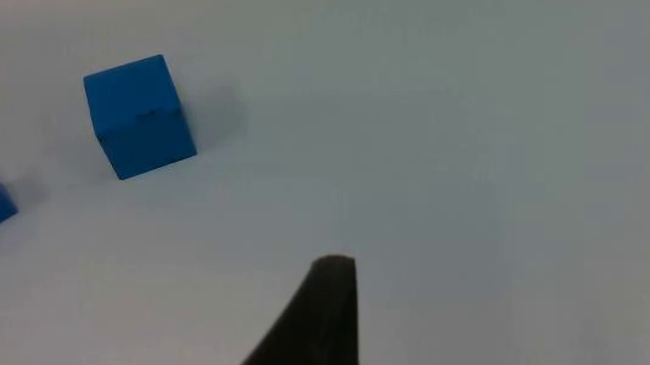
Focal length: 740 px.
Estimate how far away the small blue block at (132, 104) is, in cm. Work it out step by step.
Physical size ~ 6.7 cm
Edge pixels: (120, 66), (154, 168)
Size in pixels = sqrt((154 - 120)**2 + (168 - 66)**2) = 108 px
Distance from the camera = focal length * physical size / size in pixels = 740 * 6.7 / 108 = 45.9 cm
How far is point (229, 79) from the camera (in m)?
0.522
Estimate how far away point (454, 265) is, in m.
0.424
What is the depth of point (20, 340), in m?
0.401
